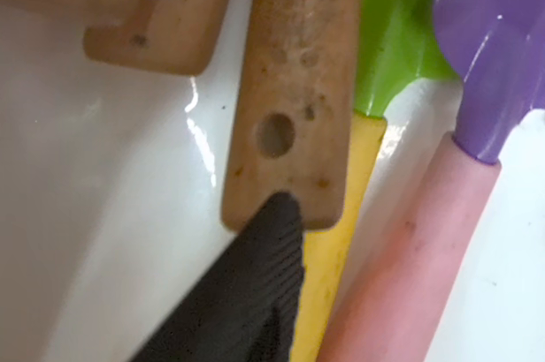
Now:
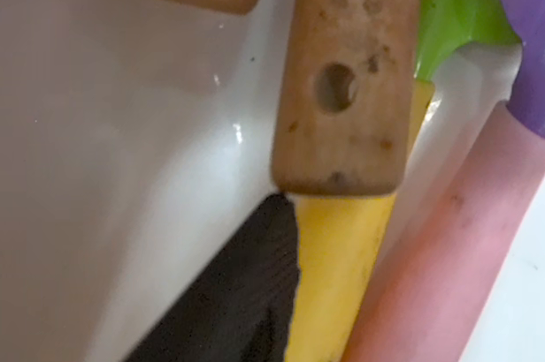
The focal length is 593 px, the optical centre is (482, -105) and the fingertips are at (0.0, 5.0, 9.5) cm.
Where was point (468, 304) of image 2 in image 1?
[425, 320]
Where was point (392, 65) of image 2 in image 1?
[328, 112]
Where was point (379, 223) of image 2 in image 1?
[341, 250]
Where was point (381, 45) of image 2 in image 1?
[318, 94]
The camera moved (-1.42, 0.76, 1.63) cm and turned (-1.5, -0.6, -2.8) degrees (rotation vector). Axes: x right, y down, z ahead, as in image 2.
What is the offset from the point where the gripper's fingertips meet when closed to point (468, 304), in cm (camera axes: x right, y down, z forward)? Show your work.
Match in image 1: (425, 320)
Lens distortion: small
Corrected for the turn = (425, 320) rotated by (1.5, 0.6, 2.8) degrees = (412, 293)
Parallax in x = 412 − 468 = -56 px
Pixels from centre = 412 − 482 = -70 px
Depth = (focal length × move right − pixels from centre × move ahead) ÷ parallax = (593 × (-1.42) − (-70) × 1.63) ÷ (-56) = (-842.06 − (-114.1)) ÷ (-56) = -727.96 ÷ (-56) = 13.0 cm
Right of the camera ≈ -0.3 cm
Down from the camera ≈ 8.4 cm
From the fingertips = (right, down, depth) − fingertips = (-0.3, 8.4, 13.0) − (0.0, 5.0, 9.5) = (-0.3, 3.4, 3.5) cm
Is that point where the fingertips would close? no
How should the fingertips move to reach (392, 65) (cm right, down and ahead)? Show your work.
Match in image 1: (328, 112)
Lens distortion: small
Corrected for the turn = (328, 112) rotated by (1.5, 0.6, 2.8) degrees = (326, 86)
Parallax in x = 326 − 392 = -66 px
Pixels from centre = 326 − 482 = -156 px
Depth = (focal length × move right − pixels from centre × move ahead) ÷ parallax = (593 × (-1.42) − (-156) × 1.63) ÷ (-66) = (-842.06 − (-254.28)) ÷ (-66) = -587.78 ÷ (-66) = 8.9 cm
Right of the camera ≈ -1.4 cm
Down from the camera ≈ 2.4 cm
From the fingertips = (right, down, depth) − fingertips = (-1.4, 2.4, 8.9) − (0.0, 5.0, 9.5) = (-1.4, -2.6, -0.6) cm
Is that point where the fingertips would close? no
